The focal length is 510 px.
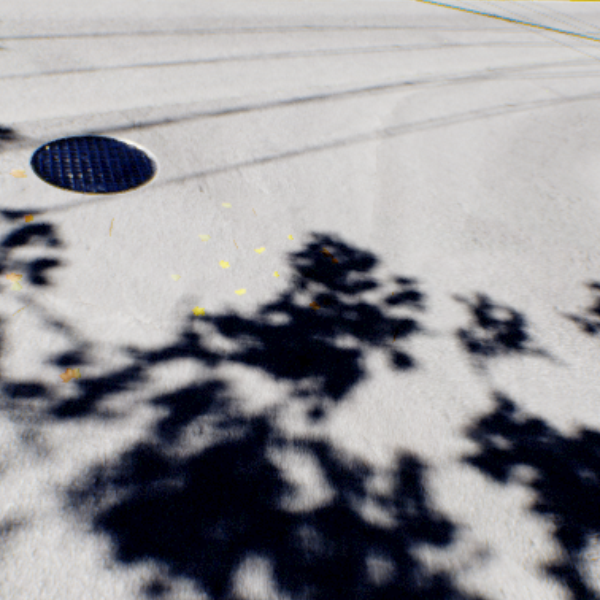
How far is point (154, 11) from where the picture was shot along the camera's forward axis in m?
8.87

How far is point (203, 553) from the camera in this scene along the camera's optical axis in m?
2.50

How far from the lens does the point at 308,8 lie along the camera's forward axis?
11.0m

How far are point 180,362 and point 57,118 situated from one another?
365 centimetres

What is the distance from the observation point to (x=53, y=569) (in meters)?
2.32

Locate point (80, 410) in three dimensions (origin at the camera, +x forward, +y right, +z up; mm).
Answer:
(2963, -1303, -660)

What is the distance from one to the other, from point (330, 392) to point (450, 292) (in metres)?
1.73

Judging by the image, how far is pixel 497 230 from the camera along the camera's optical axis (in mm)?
5538

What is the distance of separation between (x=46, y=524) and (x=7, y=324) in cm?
145

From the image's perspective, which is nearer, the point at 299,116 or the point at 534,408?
the point at 534,408

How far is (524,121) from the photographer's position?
27.3 feet

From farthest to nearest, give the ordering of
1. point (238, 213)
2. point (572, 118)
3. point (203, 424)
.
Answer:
point (572, 118) > point (238, 213) > point (203, 424)

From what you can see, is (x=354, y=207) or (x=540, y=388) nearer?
(x=540, y=388)

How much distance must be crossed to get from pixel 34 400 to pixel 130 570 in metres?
1.18

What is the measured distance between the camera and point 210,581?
2408 mm

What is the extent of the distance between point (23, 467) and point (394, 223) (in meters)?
3.93

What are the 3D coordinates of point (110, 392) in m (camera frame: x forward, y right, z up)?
(3.09, -1.17, -0.58)

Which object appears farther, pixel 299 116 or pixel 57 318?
pixel 299 116

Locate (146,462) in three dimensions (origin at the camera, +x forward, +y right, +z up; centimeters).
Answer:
(280, -86, -92)

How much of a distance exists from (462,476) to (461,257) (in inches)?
96.8

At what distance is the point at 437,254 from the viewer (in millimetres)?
4960

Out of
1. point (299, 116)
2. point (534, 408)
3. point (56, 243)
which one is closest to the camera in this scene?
point (534, 408)

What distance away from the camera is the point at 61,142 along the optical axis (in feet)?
16.9
